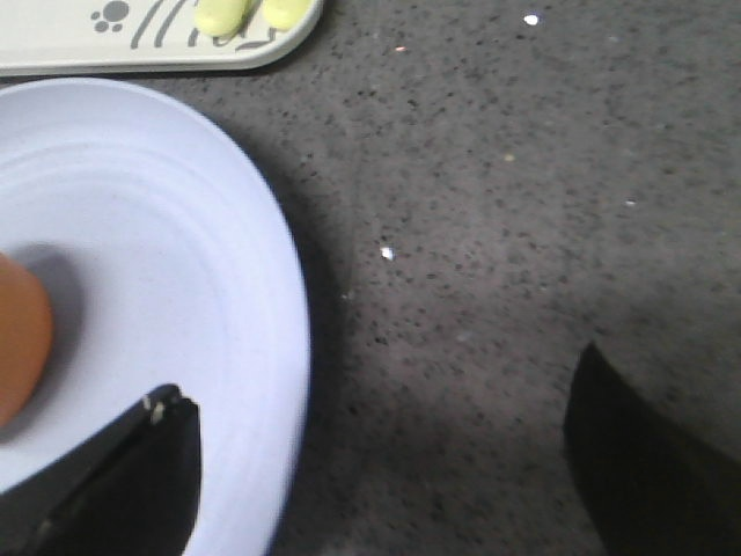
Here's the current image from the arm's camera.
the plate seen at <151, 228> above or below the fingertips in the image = above
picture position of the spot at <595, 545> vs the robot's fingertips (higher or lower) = lower
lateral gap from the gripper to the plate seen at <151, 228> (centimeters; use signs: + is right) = -9
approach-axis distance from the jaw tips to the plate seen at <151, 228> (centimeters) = 11
